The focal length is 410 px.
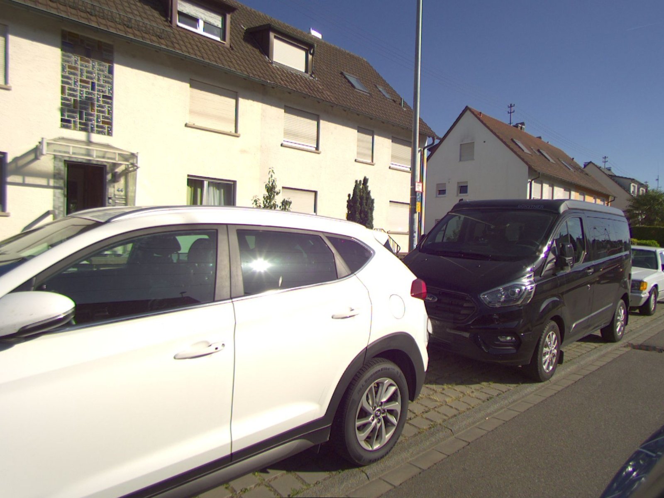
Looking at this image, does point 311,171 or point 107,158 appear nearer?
point 107,158

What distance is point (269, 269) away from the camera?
236cm

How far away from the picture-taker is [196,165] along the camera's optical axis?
38.9ft

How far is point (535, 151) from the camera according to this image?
29.9m

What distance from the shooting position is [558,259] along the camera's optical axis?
4.63 meters

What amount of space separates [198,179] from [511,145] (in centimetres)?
2288

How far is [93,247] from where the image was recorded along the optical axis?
1761mm

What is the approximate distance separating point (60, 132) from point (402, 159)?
12967 millimetres

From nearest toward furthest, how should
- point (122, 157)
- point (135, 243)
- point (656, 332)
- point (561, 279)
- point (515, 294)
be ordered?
1. point (135, 243)
2. point (515, 294)
3. point (561, 279)
4. point (656, 332)
5. point (122, 157)

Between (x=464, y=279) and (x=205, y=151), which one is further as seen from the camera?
(x=205, y=151)

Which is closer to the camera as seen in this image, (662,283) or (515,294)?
(515,294)

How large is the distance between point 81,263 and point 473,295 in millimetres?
3761

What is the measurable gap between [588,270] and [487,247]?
1410mm

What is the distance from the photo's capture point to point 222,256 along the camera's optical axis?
215 cm

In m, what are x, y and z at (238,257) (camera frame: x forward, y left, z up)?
(2.20, 0.50, -0.04)

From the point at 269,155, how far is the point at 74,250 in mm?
12148

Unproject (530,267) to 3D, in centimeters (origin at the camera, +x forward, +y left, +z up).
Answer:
(452, -215, -19)

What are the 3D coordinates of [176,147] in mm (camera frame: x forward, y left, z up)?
(11425, 4384, 2746)

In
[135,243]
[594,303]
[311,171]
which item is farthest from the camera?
[311,171]

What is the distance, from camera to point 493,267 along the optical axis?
4550 mm

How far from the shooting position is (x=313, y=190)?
1489 cm

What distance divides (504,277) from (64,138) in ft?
32.4

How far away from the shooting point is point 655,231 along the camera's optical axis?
29.8 metres
